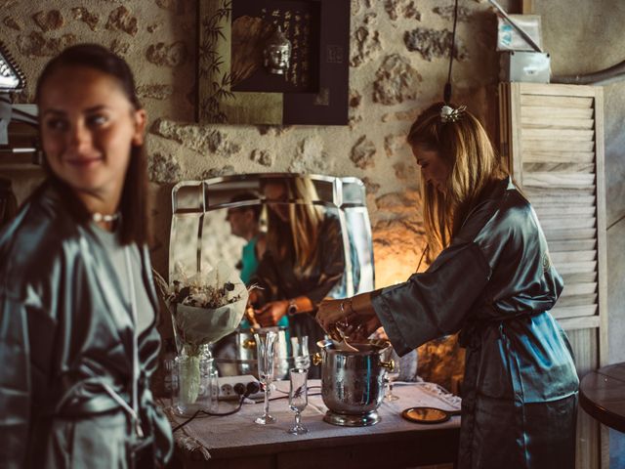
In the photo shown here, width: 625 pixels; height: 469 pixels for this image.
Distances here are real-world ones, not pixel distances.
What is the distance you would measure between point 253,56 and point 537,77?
1.12m

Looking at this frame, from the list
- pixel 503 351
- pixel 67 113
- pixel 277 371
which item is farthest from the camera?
pixel 277 371

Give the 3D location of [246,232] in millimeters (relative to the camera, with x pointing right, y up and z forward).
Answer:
(-247, 9, 2916)

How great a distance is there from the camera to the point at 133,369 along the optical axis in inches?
46.8

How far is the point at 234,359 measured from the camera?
114 inches

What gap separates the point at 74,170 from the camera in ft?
3.75

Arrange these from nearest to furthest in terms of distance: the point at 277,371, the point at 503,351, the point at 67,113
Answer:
the point at 67,113, the point at 503,351, the point at 277,371

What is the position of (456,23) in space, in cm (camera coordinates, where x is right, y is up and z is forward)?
(59, 86, 317)

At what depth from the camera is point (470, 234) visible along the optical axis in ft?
7.11

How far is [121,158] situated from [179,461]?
1.63 metres

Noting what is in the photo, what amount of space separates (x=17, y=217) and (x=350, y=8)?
214 centimetres

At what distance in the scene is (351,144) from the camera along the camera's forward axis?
10.1 ft

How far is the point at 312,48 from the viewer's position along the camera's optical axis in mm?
2979

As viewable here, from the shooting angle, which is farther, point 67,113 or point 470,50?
point 470,50

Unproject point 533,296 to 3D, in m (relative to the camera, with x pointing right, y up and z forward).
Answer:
(0.62, -0.17, 2.20)

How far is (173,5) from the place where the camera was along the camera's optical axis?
285cm

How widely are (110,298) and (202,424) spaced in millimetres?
1307

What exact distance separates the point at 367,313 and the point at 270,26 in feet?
4.00

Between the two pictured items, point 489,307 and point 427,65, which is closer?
point 489,307

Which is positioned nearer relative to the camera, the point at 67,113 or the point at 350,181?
the point at 67,113

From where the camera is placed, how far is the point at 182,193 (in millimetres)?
2867

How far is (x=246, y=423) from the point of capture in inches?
93.7

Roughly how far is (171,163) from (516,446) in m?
1.56
